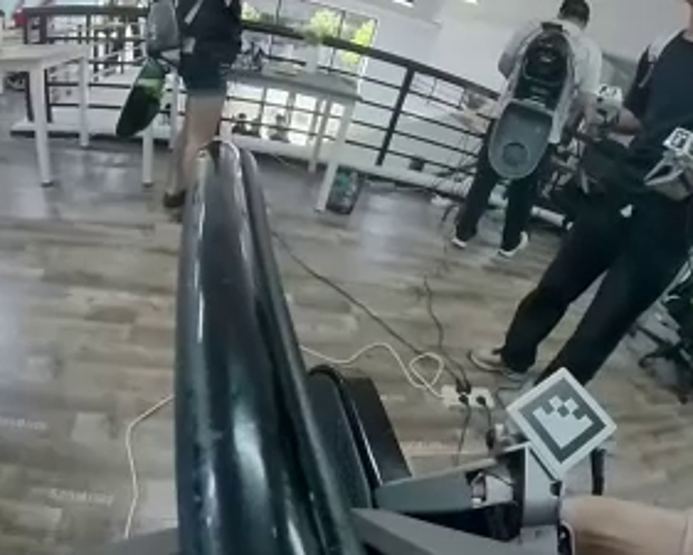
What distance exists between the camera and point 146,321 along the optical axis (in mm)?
1278

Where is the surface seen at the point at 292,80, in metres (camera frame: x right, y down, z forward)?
(-0.284, -1.125, 2.000)

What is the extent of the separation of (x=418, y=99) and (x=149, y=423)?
3217 mm

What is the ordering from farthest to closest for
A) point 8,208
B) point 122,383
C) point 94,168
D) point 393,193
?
point 393,193 > point 94,168 > point 8,208 > point 122,383

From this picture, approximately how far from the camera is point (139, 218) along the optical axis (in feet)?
5.976

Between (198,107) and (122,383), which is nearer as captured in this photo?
(122,383)

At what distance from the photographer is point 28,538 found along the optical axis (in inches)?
22.54

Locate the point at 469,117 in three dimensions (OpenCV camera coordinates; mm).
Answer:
(1016, -1320, 2953)

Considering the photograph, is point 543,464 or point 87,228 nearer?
point 543,464

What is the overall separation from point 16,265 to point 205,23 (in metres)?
1.343

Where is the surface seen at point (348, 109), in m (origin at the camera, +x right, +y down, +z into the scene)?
(0.027, -0.977, 2.110)

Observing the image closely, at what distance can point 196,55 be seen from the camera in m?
1.437

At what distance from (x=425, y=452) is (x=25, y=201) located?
2415 millimetres

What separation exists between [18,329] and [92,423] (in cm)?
53.9

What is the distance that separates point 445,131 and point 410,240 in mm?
1397

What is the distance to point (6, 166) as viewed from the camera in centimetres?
192.5

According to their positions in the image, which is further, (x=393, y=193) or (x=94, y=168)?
(x=393, y=193)

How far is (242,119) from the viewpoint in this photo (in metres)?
2.958

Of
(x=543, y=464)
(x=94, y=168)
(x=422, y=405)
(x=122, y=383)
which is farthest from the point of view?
(x=94, y=168)

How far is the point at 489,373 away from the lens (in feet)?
5.360

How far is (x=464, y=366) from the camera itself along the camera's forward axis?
1.626m

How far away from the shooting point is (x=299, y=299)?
1.660 metres

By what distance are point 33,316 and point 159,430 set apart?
72.4 centimetres
